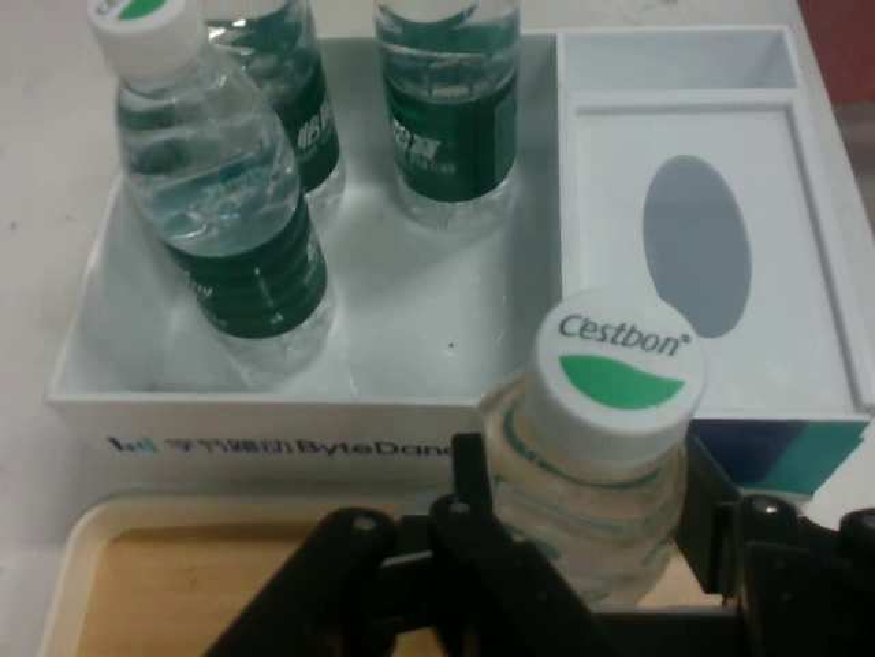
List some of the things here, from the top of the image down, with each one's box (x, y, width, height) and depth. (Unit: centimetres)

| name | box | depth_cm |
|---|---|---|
| white plastic organizer box | [48, 27, 827, 455] | 35.1 |
| wooden tray | [40, 498, 679, 159] | 34.6 |

